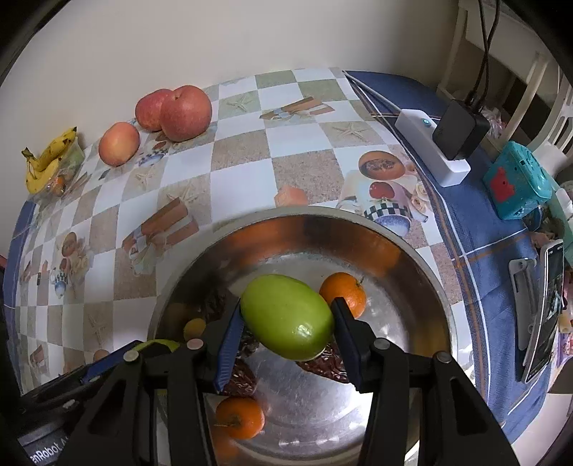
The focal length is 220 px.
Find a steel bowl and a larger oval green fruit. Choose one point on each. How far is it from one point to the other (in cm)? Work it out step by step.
Steel bowl: pixel (401, 270), depth: about 15.6 cm
Larger oval green fruit: pixel (287, 315), depth: about 9.6 cm
Gap in the image plane: about 9.2 cm
Depth gap = 15.6 - 9.6 = 6.0 cm
Distance = sqrt(gap in the image plane^2 + depth gap^2) = sqrt(9.2^2 + 6.0^2) = 11.0 cm
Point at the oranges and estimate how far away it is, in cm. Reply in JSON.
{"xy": [343, 289], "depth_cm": 14.3}
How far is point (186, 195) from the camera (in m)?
0.216
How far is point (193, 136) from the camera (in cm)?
25.8
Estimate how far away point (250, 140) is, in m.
0.239
